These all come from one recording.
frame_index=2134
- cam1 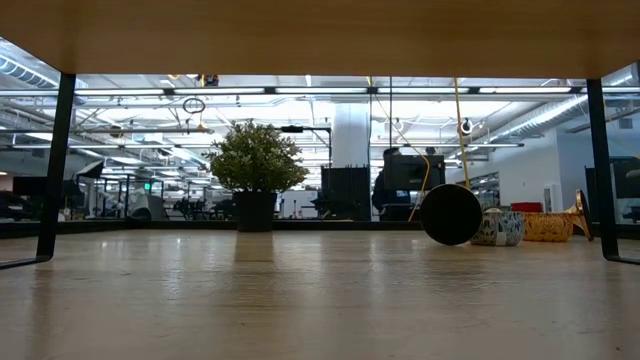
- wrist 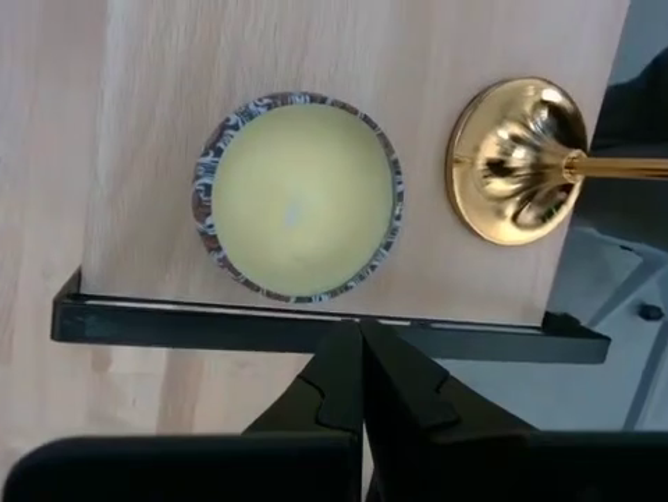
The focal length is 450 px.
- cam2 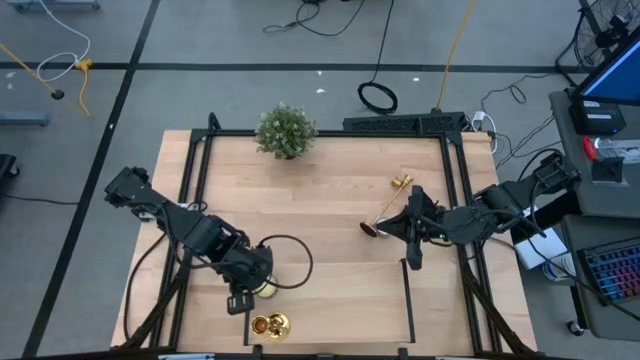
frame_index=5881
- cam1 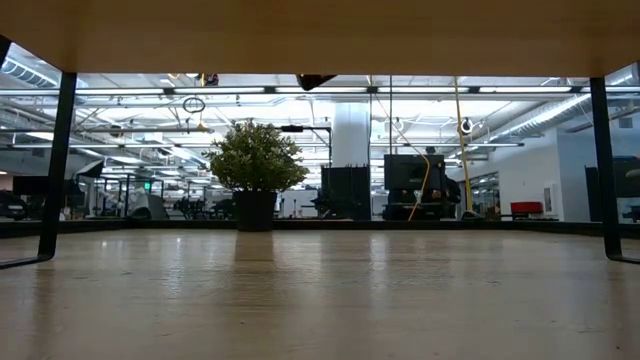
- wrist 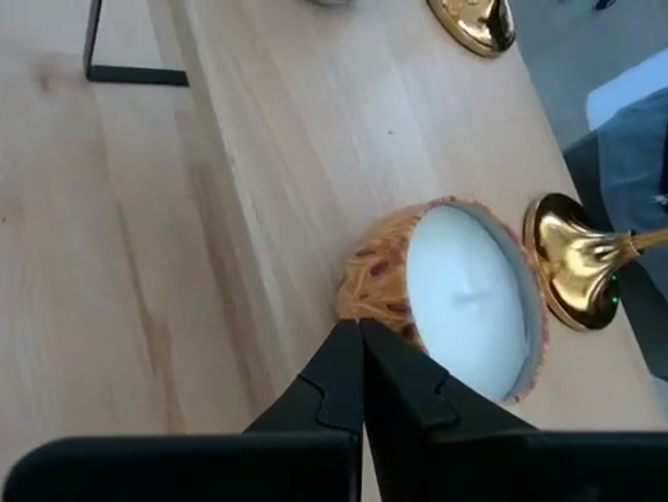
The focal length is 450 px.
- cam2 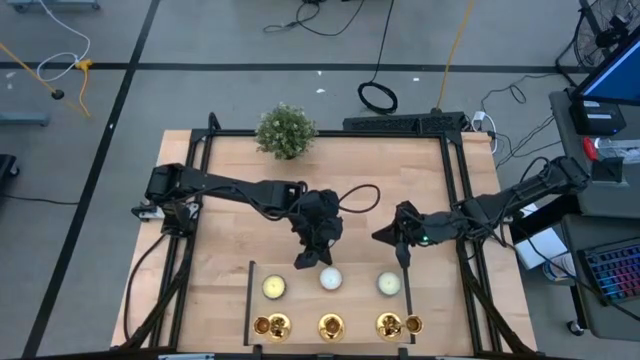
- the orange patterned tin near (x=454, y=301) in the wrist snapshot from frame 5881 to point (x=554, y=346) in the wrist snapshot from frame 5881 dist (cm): 10.0
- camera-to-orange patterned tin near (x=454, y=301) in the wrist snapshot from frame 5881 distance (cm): 12.3
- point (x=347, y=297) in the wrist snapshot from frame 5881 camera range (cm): 12.3
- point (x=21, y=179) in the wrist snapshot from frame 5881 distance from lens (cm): 23.1
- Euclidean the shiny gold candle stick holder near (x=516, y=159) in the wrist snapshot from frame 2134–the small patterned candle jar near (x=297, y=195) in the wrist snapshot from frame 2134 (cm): 9.5
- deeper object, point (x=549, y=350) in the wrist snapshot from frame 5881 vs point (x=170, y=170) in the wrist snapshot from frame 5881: point (x=170, y=170) in the wrist snapshot from frame 5881
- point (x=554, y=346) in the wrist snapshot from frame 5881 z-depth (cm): 19.7
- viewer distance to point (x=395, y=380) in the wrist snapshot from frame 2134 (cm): 7.4
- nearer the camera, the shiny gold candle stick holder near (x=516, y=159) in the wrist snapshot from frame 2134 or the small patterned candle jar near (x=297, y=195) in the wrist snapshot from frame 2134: small patterned candle jar
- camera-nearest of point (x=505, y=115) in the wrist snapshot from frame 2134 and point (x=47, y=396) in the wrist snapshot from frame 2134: point (x=505, y=115) in the wrist snapshot from frame 2134
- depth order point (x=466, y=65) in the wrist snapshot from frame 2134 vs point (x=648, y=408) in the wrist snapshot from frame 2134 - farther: point (x=648, y=408) in the wrist snapshot from frame 2134
